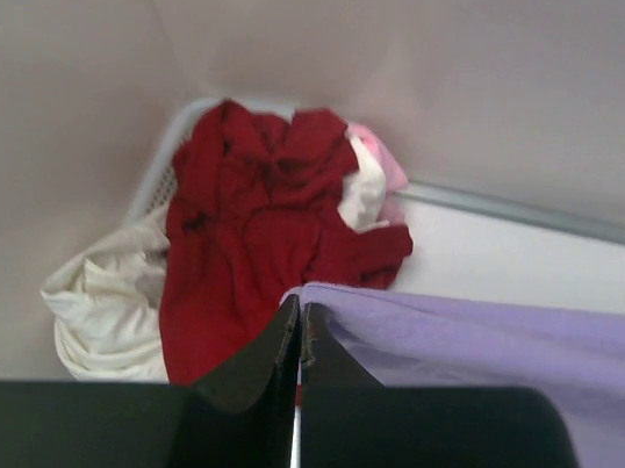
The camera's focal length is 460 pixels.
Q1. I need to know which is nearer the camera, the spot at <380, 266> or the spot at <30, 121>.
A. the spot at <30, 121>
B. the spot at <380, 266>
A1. A. the spot at <30, 121>

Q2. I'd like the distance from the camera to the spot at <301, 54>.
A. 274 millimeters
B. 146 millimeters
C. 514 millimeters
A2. C. 514 millimeters

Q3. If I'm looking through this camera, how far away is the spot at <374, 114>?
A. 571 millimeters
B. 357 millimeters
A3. A. 571 millimeters

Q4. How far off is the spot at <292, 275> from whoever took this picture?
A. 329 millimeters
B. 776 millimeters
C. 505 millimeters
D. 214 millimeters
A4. C. 505 millimeters

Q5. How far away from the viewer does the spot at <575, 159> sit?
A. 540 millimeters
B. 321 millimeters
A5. A. 540 millimeters

